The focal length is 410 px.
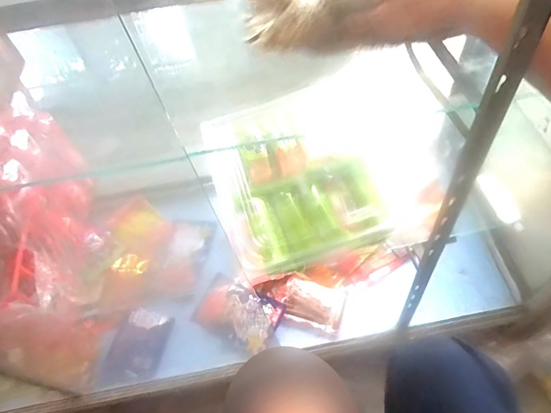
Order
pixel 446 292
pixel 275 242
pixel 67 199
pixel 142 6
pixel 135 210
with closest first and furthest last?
1. pixel 275 242
2. pixel 67 199
3. pixel 446 292
4. pixel 135 210
5. pixel 142 6

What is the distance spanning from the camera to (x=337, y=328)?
83.0 centimetres

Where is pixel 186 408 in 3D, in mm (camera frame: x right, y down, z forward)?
(-195, 447, 918)

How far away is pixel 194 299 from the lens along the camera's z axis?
3.026ft

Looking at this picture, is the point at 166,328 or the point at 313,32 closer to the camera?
the point at 313,32

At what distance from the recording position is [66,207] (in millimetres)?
633

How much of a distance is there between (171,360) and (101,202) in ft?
1.38

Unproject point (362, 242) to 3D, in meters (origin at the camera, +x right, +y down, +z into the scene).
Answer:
(0.121, 0.049, 0.552)

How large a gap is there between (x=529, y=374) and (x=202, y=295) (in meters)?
0.74

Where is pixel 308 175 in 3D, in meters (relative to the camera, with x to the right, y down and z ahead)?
(0.051, -0.046, 0.606)

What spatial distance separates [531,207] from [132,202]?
35.57 inches

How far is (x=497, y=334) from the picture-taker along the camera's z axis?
901mm

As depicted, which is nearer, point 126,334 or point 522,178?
point 522,178

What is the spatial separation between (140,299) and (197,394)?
25.4cm

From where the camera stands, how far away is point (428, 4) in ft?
1.08

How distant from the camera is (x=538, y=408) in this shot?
813 mm

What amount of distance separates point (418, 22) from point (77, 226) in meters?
0.56

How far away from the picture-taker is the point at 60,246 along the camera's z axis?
1.935ft

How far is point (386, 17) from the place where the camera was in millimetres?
356

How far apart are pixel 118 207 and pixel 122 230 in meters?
0.06

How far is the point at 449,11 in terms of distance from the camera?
1.060ft

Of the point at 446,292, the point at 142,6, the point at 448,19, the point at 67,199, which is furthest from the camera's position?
the point at 142,6
